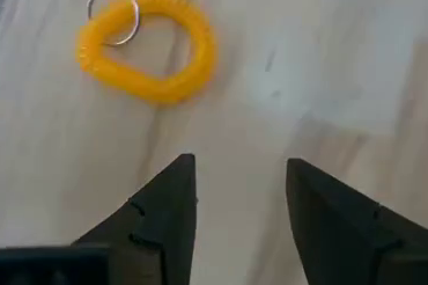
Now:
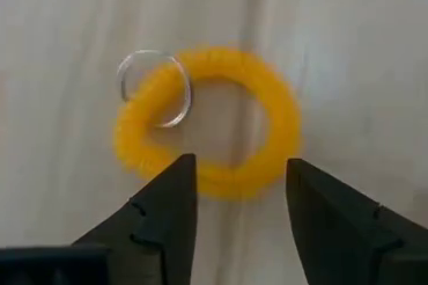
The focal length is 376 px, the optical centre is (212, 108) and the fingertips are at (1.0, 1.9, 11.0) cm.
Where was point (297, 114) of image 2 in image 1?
[217, 48]
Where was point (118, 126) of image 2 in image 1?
[80, 40]
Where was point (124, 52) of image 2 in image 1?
out of view
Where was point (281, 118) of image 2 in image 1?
[205, 50]
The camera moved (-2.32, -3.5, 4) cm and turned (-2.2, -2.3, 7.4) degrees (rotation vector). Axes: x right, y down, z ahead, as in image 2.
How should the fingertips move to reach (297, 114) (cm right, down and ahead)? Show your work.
Match in image 1: (217, 48)
Lens distortion: small
Corrected for the turn = (217, 48) rotated by (2.2, 2.3, -7.4) degrees = (223, 32)
Shift in y = 32 − 114 = -82 px
Pixels from centre = 32 − 108 = -76 px
Depth = (focal length × move down − pixels from centre × move ahead) / shift = (376 × (-3.5) − (-76) × 4) / (-82) = (-1316 − (-304)) / (-82) = -1012 / (-82) = 12.3 cm
Right of the camera = (x − centre x) × depth / focal length = (297 − 212) × 12.3 / 376 = 2.8 cm
Down from the camera = (y − centre y) × depth / focal length = (114 − 108) × 12.3 / 376 = 0.2 cm
Offset = (right, down, depth) − fingertips = (2.8, 0.2, 12.3) − (1.0, 1.9, 11.0) = (1.8, -1.7, 1.3) cm
Between the fingers? no
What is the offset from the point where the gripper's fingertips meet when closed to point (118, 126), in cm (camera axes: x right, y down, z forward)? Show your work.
Match in image 1: (80, 40)
Lens distortion: small
Corrected for the turn = (80, 40) rotated by (2.2, 2.3, -7.4) degrees = (87, 43)
Shift in y = 43 − 126 = -83 px
Pixels from centre = 43 − 108 = -65 px
Depth = (focal length × move down − pixels from centre × move ahead) / shift = (376 × (-3.5) − (-65) × 4) / (-83) = (-1316 − (-260)) / (-83) = -1056 / (-83) = 12.7 cm
Right of the camera = (x − centre x) × depth / focal length = (118 − 212) × 12.7 / 376 = -3.2 cm
Down from the camera = (y − centre y) × depth / focal length = (126 − 108) × 12.7 / 376 = 0.6 cm
Offset = (right, down, depth) − fingertips = (-3.2, 0.6, 12.7) − (1.0, 1.9, 11.0) = (-4.2, -1.3, 1.7) cm
Between the fingers? no
